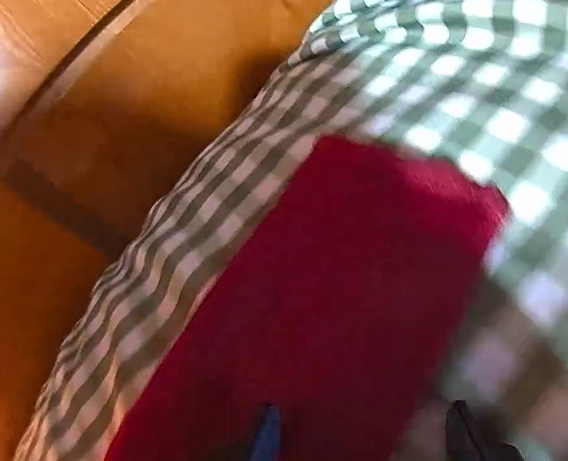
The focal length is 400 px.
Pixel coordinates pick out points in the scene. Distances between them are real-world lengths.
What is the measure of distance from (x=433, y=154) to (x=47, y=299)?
1.133 feet

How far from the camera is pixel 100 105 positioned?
30.7 centimetres

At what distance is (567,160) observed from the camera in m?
0.131

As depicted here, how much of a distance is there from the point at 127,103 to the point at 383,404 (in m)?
0.317

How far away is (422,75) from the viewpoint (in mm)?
213

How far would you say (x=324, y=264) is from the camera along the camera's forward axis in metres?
0.157

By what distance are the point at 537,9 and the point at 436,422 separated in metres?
0.229

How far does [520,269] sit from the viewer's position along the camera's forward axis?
119 millimetres

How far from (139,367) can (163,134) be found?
21.6cm

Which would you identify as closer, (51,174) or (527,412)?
(527,412)

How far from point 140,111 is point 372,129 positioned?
22.0cm

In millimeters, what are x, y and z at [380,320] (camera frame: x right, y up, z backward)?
(33, -31, -132)

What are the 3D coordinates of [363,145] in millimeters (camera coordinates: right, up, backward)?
(40, 45, -200)

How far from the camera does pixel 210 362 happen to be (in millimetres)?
162

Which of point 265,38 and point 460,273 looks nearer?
point 460,273

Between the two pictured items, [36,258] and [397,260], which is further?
[36,258]

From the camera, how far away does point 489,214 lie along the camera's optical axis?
139 mm

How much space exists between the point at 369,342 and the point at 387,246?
0.040 metres

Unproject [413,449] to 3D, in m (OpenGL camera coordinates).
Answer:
(0.038, -0.065, -0.101)

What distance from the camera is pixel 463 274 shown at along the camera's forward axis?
0.419ft

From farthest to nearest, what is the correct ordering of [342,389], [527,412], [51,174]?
1. [51,174]
2. [342,389]
3. [527,412]

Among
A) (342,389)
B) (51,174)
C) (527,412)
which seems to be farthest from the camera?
(51,174)

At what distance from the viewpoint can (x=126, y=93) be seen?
31.5cm
